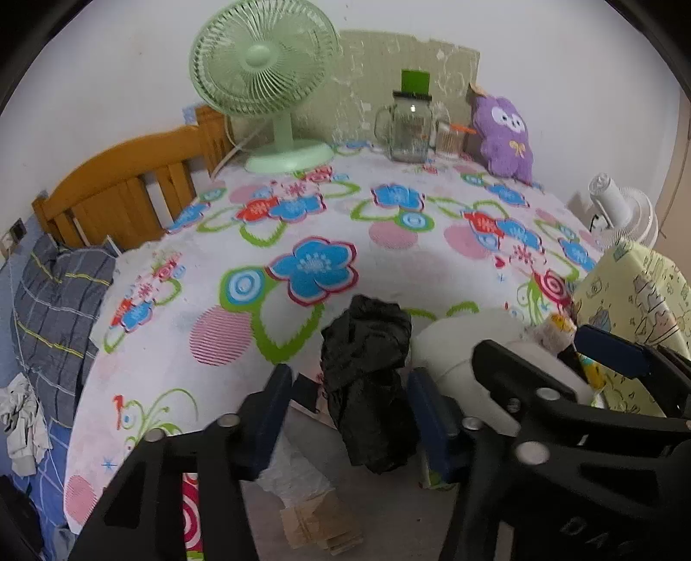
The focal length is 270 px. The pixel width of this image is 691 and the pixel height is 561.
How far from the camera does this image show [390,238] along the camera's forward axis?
0.27 meters

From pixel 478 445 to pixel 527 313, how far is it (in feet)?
0.64

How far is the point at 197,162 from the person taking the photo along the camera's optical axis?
51.7cm

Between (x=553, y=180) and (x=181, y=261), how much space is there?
930 mm

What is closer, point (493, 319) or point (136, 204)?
point (493, 319)

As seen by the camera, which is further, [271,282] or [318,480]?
[271,282]

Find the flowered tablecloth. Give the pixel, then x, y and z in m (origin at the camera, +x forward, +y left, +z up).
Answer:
(302, 225), at (0.292, 0.052, 0.088)

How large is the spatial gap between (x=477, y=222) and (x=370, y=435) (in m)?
0.30

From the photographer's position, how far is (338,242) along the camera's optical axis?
0.27 m

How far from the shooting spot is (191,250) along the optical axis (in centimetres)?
26.6

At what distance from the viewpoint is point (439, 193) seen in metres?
0.35

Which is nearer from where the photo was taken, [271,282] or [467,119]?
[271,282]

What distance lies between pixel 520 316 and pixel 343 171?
34.6 centimetres

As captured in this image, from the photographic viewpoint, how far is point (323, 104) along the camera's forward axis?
1.517 feet

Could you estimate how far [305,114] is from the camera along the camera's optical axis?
478 mm

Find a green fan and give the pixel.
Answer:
[264,78]

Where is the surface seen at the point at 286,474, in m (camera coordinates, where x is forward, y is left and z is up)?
(0.115, 0.032, -0.090)

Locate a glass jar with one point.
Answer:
(410, 125)

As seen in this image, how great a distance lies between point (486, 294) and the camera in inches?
8.71

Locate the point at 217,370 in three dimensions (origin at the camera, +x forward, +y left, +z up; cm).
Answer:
(17.2, 9.4, -5.0)

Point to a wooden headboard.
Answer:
[130, 186]
